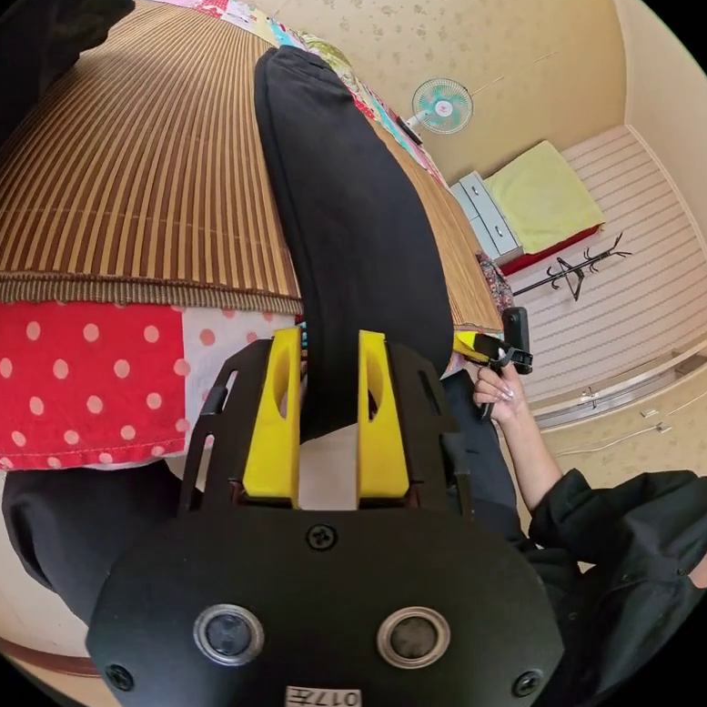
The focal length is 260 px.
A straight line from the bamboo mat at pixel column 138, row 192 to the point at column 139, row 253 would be 5.1 centimeters long.
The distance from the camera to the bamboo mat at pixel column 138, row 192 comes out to 10.5 centimeters.
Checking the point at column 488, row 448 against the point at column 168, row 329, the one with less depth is the point at column 168, row 329.
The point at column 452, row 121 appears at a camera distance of 113.8 centimeters.
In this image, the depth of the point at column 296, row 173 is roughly 20.5 centimeters.
